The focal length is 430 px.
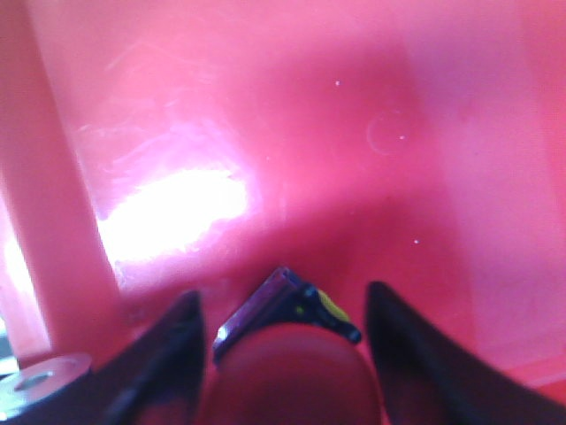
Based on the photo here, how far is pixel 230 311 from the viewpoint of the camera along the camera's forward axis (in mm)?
163

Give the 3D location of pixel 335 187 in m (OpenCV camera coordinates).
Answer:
(0.021, -0.006, 0.163)

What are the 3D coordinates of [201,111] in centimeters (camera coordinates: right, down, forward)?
(-2.9, -3.3, 15.8)

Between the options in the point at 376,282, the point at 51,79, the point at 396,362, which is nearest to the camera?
the point at 396,362

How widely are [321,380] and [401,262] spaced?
8.9 cm

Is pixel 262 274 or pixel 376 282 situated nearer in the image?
pixel 376 282

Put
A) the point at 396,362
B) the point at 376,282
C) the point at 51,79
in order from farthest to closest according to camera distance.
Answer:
the point at 51,79 → the point at 376,282 → the point at 396,362

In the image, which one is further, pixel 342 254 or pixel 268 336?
pixel 342 254

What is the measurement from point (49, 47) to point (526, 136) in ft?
0.576

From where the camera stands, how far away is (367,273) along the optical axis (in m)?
0.165

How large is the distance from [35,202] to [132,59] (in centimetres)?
5.9

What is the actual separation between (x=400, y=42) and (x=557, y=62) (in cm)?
5.9

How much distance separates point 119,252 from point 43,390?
6.0 centimetres

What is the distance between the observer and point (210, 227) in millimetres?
162

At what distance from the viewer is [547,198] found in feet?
0.545

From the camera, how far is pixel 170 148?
15.9cm

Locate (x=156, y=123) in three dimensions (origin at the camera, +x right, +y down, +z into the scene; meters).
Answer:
(-0.045, -0.029, 0.158)

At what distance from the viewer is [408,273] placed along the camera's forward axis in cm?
16.5

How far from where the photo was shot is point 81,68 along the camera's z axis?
0.156 metres

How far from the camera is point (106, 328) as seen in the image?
0.155 m

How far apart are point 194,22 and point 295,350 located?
0.120 metres

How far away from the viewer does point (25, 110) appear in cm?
14.6
